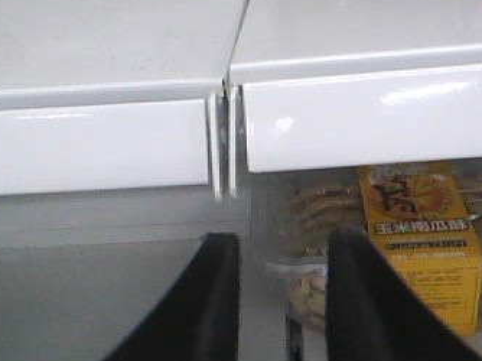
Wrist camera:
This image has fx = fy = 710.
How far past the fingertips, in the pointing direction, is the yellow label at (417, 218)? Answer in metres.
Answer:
0.355 m
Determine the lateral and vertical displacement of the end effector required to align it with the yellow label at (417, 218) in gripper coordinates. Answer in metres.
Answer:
0.104 m to the right / 0.193 m down
